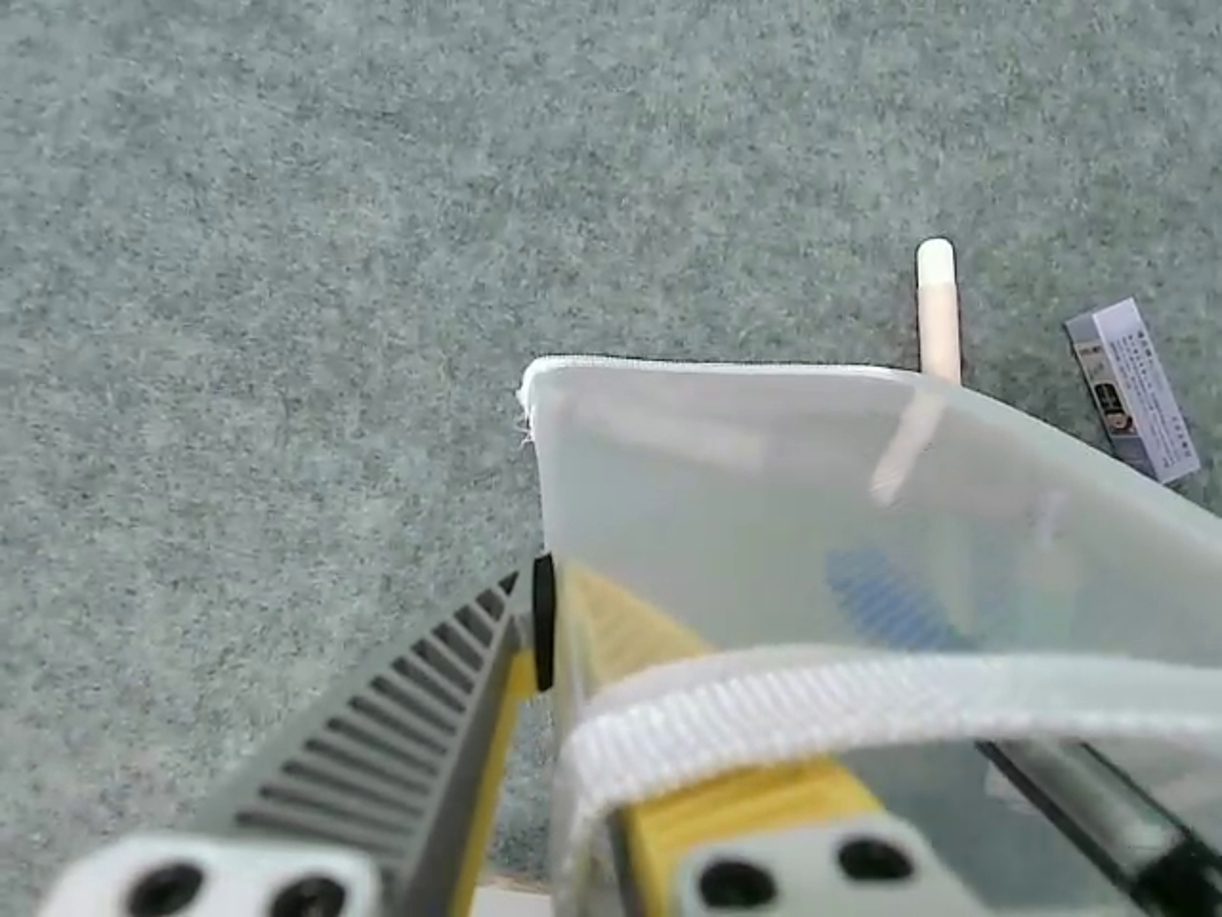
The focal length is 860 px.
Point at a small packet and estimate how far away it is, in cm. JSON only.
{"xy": [1133, 394], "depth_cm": 28.5}
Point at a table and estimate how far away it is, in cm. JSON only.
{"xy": [287, 287], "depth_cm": 27.0}
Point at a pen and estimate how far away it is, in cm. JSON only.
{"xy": [938, 308], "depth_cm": 28.2}
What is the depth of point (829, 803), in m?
0.072
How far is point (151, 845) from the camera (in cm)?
6.2
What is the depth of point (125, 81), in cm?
27.5
